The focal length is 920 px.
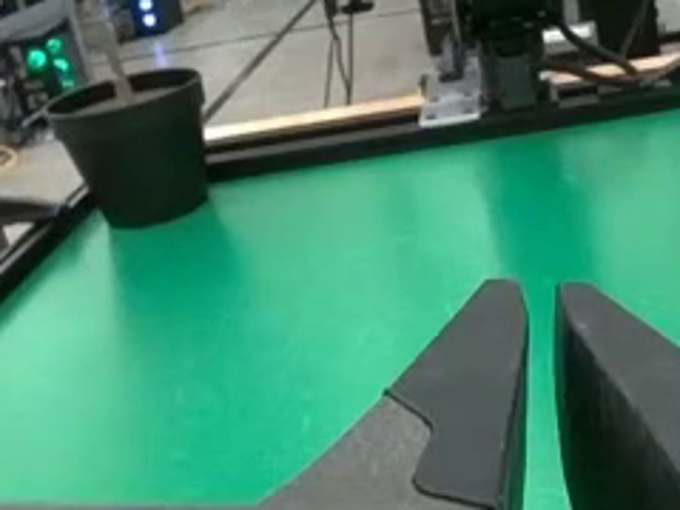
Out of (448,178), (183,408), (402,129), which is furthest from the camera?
(402,129)

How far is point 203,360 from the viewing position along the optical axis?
20.97 inches

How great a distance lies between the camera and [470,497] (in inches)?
2.41

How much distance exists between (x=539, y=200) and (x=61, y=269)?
355mm

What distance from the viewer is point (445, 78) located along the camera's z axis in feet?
2.77

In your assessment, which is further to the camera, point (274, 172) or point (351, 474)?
point (274, 172)

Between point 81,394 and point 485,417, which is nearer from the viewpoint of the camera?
point 485,417

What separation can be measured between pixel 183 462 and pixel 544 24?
46.6 cm

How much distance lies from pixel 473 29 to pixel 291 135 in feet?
0.68

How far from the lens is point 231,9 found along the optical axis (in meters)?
4.91

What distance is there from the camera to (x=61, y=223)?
768 mm

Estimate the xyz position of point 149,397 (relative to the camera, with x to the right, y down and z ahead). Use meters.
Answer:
(-0.099, 0.074, 0.510)

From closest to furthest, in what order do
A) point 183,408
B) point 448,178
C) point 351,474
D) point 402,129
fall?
point 351,474 < point 183,408 < point 448,178 < point 402,129

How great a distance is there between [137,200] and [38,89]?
4.61 meters

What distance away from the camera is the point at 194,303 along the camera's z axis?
0.60m

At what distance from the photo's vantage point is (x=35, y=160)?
435.1 cm

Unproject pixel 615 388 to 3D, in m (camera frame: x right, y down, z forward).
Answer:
(0.023, 0.011, 0.076)

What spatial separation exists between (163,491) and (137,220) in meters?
0.35

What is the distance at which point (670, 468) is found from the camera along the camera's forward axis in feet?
0.21

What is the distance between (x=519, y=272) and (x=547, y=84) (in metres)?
0.29

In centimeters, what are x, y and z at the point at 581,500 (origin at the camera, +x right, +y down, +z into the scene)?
(2.4, 2.4, 8.9)

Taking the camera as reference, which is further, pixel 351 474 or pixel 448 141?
pixel 448 141

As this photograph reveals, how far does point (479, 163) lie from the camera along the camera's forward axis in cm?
71.8
